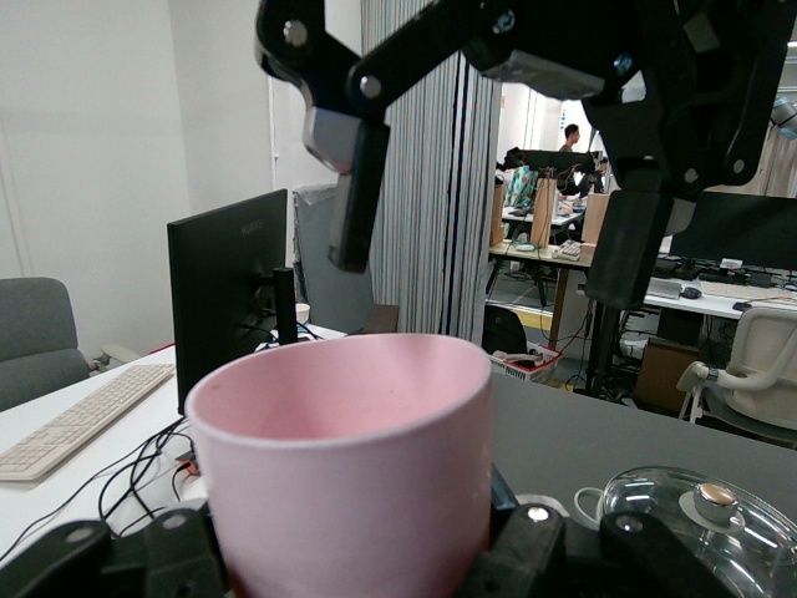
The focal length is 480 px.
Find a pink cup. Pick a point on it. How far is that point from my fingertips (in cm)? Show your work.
Where the fingertips would meet: pixel (372, 486), depth ≈ 16.4 cm
Pink cup: pixel (344, 447), depth ≈ 8.0 cm
Ahead = object depth - fingertip depth = 8.0 - 16.4 = -8.4 cm
Right of the fingertips ≈ 0.1 cm
Down from the fingertips ≈ -3.8 cm
Distance = √(ahead² + right² + down²) = √((-8.4)² + 0.1² + (-3.8)²) = 9.2 cm
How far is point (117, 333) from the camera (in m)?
2.364
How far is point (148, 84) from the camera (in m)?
2.268
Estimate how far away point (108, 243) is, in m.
2.246
